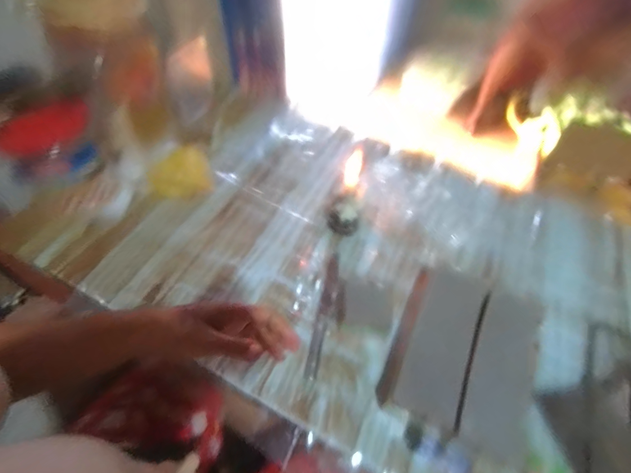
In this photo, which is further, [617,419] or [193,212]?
[193,212]

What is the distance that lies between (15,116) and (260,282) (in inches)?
18.50

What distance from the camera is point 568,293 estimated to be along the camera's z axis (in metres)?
0.56

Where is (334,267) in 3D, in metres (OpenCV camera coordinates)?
(0.031, 0.051, 0.565)

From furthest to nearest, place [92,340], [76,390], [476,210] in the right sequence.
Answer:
[476,210]
[76,390]
[92,340]

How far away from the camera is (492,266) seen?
0.58m

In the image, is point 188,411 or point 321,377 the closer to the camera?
point 321,377

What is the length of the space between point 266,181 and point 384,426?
46.3cm

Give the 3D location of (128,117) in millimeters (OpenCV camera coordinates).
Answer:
(-387, -246, 710)

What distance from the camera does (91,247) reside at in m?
0.57

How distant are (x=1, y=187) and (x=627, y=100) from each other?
2.91 m

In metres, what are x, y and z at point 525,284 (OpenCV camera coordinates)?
(0.343, 0.079, 0.560)

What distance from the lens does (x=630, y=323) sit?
53.5cm

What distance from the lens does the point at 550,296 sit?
1.802ft

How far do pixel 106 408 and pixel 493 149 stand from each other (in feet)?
6.47

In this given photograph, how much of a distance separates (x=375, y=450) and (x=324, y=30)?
1.66m

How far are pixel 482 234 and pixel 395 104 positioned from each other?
4.985ft

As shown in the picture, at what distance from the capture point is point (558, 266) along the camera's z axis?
1.939 ft

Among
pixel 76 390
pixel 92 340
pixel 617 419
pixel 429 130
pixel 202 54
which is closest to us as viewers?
pixel 92 340

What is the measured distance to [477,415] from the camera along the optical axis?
16.96 inches

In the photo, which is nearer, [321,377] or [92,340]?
[92,340]

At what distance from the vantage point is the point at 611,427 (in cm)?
41.6

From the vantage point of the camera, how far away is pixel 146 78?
2.242 ft
